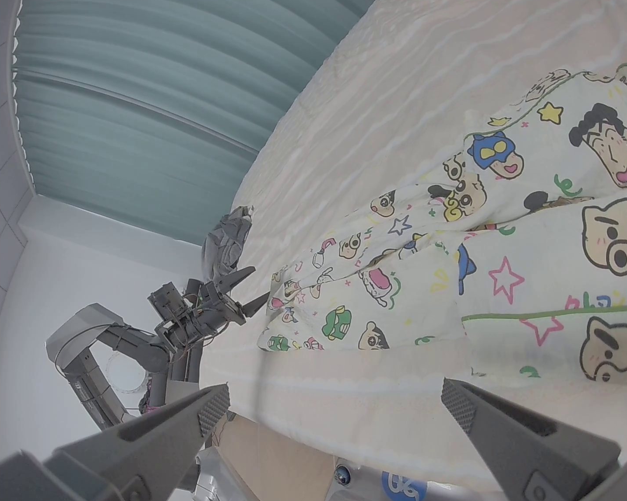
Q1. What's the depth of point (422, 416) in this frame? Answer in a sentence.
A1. From where the picture was taken, point (422, 416) is about 15.3 centimetres away.

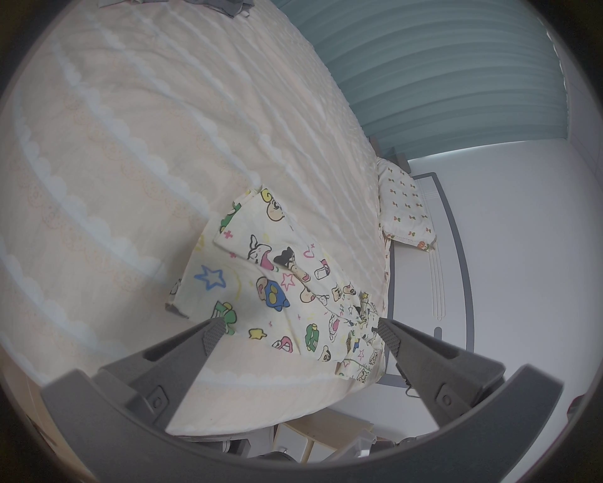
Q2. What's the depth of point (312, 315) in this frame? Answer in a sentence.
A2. From where the picture was taken, point (312, 315) is about 25.0 centimetres away.

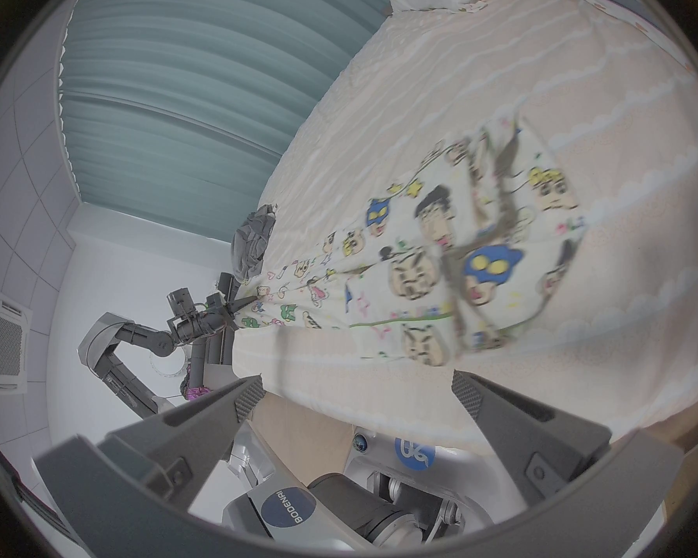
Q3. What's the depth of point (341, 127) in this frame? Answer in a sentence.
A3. From where the picture was taken, point (341, 127) is about 50.4 centimetres away.

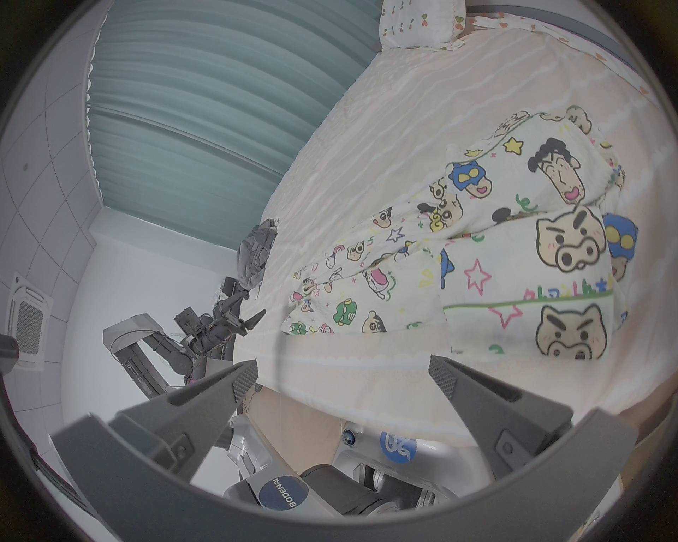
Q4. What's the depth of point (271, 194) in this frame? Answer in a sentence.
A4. From where the picture was taken, point (271, 194) is about 180.8 centimetres away.

